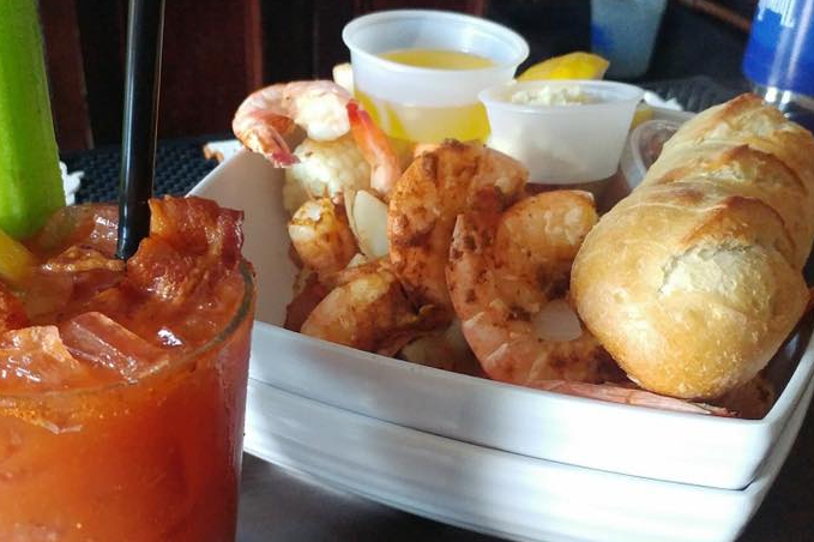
110 millimetres of clearance, enough for the crusty bread roll at (706, 253)? Yes
distance from camera to the white square serving dish at (500, 401), in mm? 390
Depth to the black drinking straw, please. I need it in mm. 341
